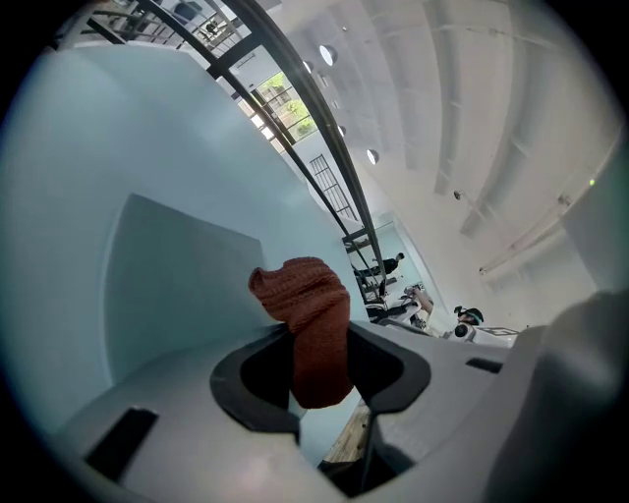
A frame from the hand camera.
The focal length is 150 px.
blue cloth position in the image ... blue cloth not found
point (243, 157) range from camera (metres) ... 0.26
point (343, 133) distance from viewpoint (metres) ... 5.50
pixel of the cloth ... (307, 314)
